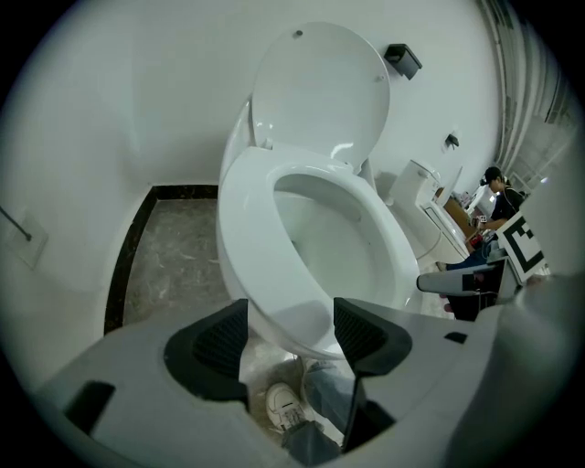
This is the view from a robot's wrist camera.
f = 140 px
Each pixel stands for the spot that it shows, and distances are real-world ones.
Distance of the spot at pixel 341,178 relative to the spot at pixel 214,172? Answer: 0.626 m
Which lies at the greater depth: the spot at pixel 345,305 or the spot at pixel 396,269? Answer: The spot at pixel 396,269 sits farther back.
Can you measure the spot at pixel 396,269 to the spot at pixel 331,187? Answer: approx 0.242 m
If I'm looking through this camera, how far away is the spot at pixel 341,178? Answer: About 0.320 m.
Would you say the spot at pixel 345,314 is behind the spot at pixel 214,172, depth-wise, from the camera's view? Answer yes or no. Answer: no
Tell me if the spot at pixel 352,323 is beyond 0.11 m from the camera. Answer yes or no. Answer: no
How far does the camera sit from the spot at pixel 331,187? Answer: 0.343 m, roughly.
